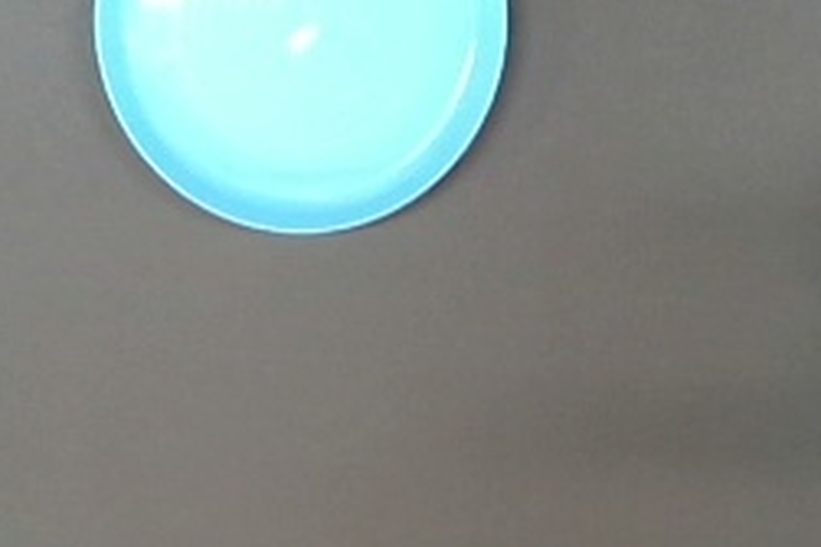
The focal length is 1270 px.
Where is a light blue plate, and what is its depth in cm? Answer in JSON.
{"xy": [302, 11], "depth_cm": 57.4}
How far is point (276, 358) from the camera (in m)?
0.62
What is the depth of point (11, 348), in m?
0.62
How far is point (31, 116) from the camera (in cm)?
59.8
